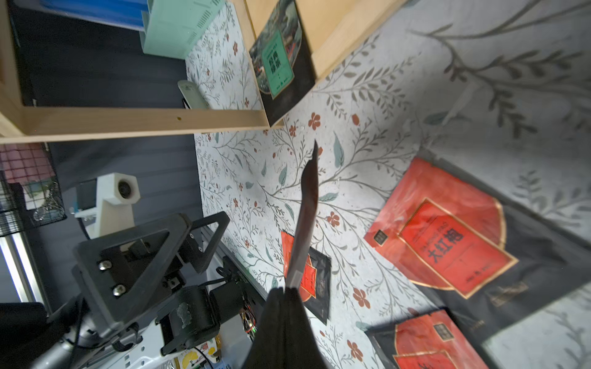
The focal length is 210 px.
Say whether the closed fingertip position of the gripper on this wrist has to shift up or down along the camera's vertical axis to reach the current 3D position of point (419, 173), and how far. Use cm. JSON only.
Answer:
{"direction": "up", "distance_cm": 5.5}

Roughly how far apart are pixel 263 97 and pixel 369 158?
0.129 metres

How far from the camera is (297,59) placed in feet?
0.590

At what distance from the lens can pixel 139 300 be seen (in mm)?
153

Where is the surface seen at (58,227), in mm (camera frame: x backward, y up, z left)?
(-471, -99, 520)

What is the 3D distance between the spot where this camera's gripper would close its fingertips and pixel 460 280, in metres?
0.117

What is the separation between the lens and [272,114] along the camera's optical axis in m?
0.221

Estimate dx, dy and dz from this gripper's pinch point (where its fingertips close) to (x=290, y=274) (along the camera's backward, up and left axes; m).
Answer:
(-0.002, 0.010, -0.001)

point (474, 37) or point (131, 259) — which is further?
point (131, 259)

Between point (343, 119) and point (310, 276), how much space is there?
0.576 ft

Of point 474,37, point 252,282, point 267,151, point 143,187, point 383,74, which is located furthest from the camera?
point 143,187

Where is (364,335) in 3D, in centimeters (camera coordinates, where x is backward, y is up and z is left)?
(-20.6, -14.4, -7.8)

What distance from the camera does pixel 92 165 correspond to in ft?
1.615

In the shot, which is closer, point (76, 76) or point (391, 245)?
point (391, 245)

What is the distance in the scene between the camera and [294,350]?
60 millimetres

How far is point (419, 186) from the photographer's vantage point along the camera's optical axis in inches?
5.61

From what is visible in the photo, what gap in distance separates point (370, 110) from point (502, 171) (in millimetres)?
87

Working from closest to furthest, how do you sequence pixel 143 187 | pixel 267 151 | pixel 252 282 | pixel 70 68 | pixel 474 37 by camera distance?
pixel 474 37
pixel 267 151
pixel 252 282
pixel 70 68
pixel 143 187

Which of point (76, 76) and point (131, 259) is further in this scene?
point (76, 76)

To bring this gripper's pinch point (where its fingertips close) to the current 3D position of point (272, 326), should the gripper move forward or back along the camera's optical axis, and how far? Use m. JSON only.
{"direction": "back", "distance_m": 0.026}

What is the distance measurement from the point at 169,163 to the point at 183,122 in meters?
0.470

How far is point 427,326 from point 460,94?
0.149 metres

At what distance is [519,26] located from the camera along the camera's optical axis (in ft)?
0.330

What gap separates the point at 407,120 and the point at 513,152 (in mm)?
57

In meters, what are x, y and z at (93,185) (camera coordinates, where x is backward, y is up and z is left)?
(-0.220, -0.005, 0.205)

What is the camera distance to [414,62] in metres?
0.136

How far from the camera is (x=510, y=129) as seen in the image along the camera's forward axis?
108 millimetres
